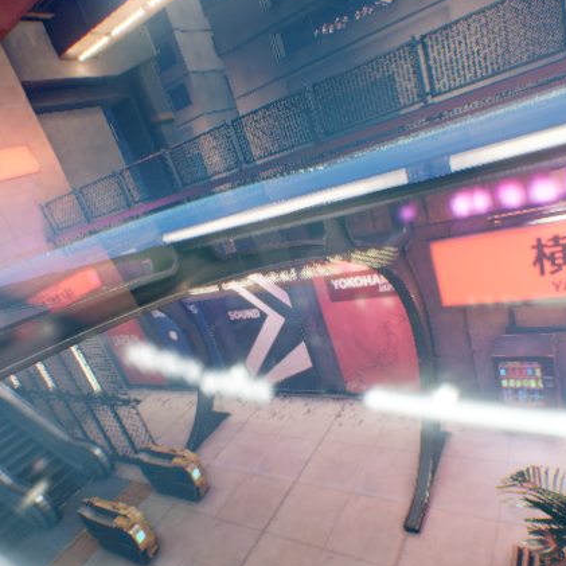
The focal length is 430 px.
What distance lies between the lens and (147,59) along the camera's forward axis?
77.9ft

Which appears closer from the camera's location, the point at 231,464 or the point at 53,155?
the point at 231,464

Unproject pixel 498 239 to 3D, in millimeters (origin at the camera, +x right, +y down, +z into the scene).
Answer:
(4348, -816, 8855)

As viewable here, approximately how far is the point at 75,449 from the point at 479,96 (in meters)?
14.2

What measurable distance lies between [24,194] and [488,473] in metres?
18.3

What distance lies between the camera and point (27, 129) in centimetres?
1769

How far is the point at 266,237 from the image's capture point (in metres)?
12.0

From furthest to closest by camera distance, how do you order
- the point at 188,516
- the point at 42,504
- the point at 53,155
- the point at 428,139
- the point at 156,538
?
the point at 53,155 > the point at 42,504 > the point at 188,516 > the point at 156,538 > the point at 428,139

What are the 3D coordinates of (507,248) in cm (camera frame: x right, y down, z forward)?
(453, -65, 882)

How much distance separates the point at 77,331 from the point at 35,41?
820 inches

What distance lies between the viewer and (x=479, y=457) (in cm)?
911

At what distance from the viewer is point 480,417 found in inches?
405

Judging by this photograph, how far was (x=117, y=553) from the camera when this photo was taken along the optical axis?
974cm

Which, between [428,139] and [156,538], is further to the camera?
[156,538]

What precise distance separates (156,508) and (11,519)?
5.05 meters

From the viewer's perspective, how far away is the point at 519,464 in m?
8.61

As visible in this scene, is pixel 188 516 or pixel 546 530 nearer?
pixel 546 530

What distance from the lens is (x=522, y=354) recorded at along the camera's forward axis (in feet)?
28.8

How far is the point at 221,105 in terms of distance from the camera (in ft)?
124

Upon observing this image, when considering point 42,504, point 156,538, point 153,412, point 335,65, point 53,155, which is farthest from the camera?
point 335,65

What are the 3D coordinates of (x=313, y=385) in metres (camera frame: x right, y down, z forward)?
(0.97, 3.26, 13.25)

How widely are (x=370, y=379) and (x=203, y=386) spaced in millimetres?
5193

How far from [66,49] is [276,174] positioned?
14054 millimetres
